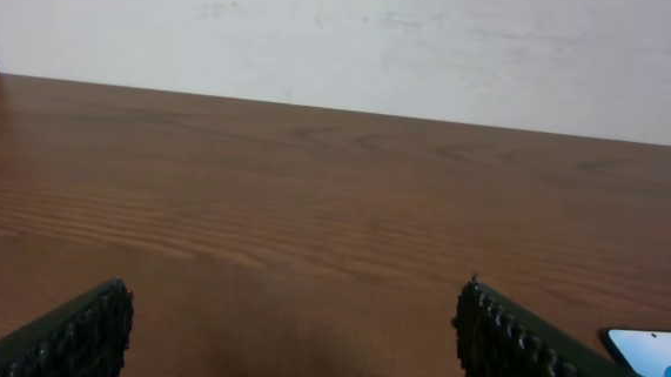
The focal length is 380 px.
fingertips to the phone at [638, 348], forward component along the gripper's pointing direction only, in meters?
0.116 m

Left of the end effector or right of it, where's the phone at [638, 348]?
right

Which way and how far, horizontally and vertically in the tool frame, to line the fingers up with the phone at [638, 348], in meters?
right 0.244 m, then down 0.164 m

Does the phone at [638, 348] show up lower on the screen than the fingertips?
yes

